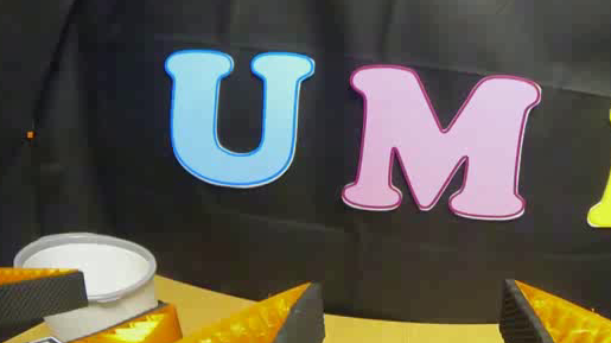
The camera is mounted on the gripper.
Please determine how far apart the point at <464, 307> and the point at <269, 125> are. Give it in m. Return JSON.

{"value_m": 0.543}

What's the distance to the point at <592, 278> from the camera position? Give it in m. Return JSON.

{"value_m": 0.585}

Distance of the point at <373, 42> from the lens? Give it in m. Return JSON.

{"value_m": 0.614}

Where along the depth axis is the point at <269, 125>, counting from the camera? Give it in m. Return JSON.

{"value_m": 0.703}

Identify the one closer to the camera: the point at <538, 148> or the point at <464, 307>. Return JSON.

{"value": "point at <538, 148>"}

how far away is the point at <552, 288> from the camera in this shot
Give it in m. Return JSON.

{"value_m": 0.615}

